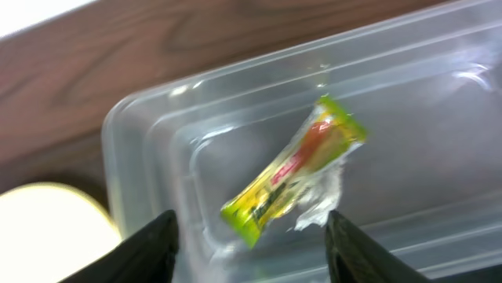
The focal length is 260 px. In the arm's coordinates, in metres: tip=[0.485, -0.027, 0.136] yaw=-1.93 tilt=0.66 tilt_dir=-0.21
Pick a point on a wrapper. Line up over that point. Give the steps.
Wrapper: at (330, 134)
Where the gripper would land: (265, 215)
Offset right in the picture: about 0.052 m
Offset up in the picture: about 0.061 m
Picture right, in the arm's axes = (cos(yaw), sin(yaw)) = (cos(-1.93), sin(-1.93)) = (-0.352, -0.936)
Picture up, in the arm's axes = (-sin(yaw), cos(yaw)) = (0.936, -0.352)
Move = offset right * picture right + offset up * picture up = 0.052 * (-0.352, -0.936) + 0.061 * (0.936, -0.352) = (0.039, -0.070) m
Target = tip + move = (0.485, -0.027) + (0.039, -0.070) = (0.524, -0.097) m
Length of the move = sqrt(0.039^2 + (-0.070)^2) = 0.080 m
Lined up before moving (within 0.02 m)? 0.080 >= 0.02, so no
